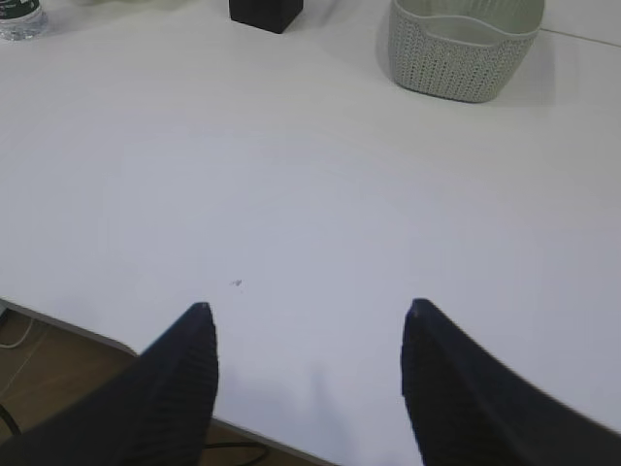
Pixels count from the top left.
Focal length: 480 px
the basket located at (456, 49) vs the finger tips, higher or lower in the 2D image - Higher.
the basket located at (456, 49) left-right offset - Right 15 centimeters.
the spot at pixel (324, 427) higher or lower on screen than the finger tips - Lower.
